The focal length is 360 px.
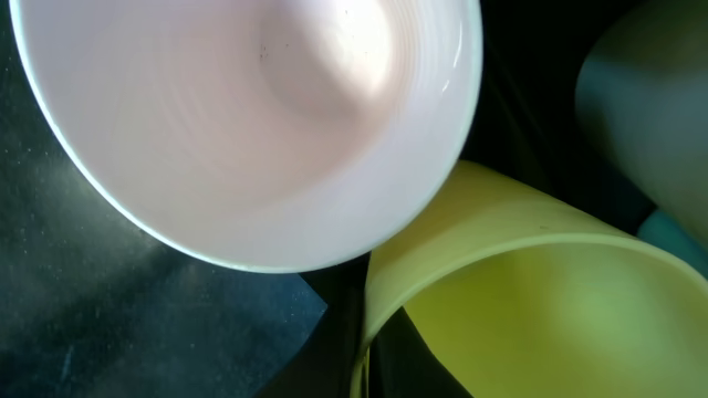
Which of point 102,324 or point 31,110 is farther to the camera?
point 102,324

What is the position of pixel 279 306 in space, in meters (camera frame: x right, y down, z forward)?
(-0.035, 0.056, 0.188)

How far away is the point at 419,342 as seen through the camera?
0.227 feet

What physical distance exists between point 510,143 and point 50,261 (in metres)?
0.23

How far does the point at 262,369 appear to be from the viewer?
0.21 m

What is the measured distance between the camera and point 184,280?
0.610 ft

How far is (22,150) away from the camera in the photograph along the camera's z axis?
0.532 feet

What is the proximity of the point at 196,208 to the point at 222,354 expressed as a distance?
161mm

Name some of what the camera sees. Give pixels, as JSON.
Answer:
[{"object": "pink cup", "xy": [256, 123]}]

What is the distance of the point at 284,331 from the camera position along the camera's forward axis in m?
0.20

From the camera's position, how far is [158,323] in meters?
0.20

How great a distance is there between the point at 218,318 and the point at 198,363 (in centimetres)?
3.9

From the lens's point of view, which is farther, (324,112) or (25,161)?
(25,161)

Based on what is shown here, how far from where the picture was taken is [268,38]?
0.384 feet

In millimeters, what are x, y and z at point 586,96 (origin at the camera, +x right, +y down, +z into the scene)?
(88, -38, 129)

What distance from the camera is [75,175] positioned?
165 mm

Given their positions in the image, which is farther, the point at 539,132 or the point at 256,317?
the point at 256,317

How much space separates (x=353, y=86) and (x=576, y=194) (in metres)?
0.11
